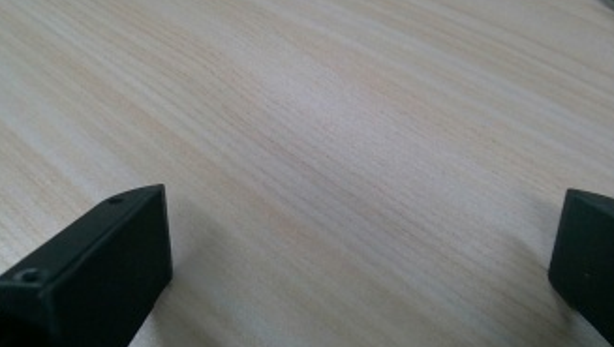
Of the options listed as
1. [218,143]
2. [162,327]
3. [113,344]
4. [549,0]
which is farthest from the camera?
[549,0]

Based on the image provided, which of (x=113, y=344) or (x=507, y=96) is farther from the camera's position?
(x=507, y=96)

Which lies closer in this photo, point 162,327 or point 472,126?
point 162,327

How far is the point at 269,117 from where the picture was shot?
4.67 inches

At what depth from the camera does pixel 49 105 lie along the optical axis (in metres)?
0.12

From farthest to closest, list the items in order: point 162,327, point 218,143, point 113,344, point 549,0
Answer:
point 549,0 → point 218,143 → point 162,327 → point 113,344

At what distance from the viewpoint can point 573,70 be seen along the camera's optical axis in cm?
12.4

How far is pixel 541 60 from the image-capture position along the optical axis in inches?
4.96

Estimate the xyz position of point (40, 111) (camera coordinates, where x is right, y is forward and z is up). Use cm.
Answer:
(-7.8, 12.1, 1.8)

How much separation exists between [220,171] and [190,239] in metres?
0.02

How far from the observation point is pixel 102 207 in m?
0.07

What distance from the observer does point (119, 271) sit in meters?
0.07

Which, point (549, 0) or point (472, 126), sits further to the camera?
point (549, 0)

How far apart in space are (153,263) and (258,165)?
4.3cm

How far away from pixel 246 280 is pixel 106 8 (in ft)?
0.35

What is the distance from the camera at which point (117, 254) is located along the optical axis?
0.213 feet

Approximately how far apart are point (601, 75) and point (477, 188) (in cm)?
6.0

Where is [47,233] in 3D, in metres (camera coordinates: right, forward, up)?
(-0.065, 0.104, -0.015)

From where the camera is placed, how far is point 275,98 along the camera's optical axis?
12.2 centimetres

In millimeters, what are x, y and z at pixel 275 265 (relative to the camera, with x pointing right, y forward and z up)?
(-8, 99, -22)

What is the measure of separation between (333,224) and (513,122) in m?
0.06

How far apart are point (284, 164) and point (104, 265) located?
0.06 meters

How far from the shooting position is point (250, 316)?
94mm
